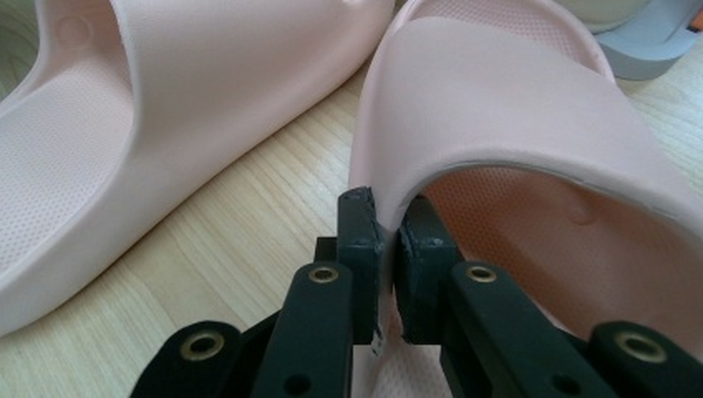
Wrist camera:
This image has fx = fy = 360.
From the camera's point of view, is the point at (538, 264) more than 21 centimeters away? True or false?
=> False
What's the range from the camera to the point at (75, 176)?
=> 14.6 centimeters
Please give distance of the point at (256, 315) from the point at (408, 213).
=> 8.7 centimeters
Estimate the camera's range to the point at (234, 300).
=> 14.7 centimeters
